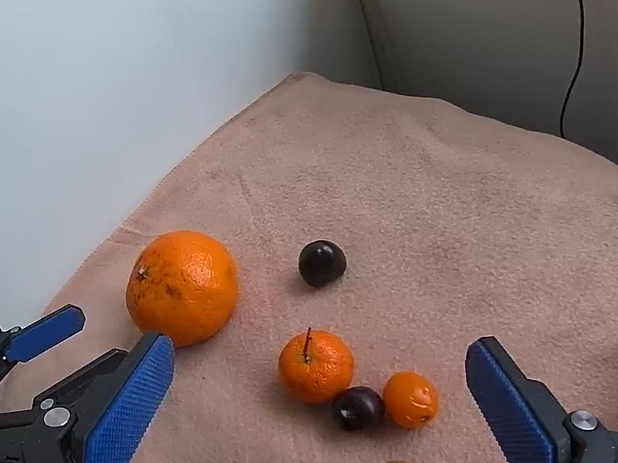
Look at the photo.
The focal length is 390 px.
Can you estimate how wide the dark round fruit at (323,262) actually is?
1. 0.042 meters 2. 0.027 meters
2. 0.027 meters
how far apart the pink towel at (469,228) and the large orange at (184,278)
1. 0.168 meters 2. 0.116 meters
1. 0.168 meters
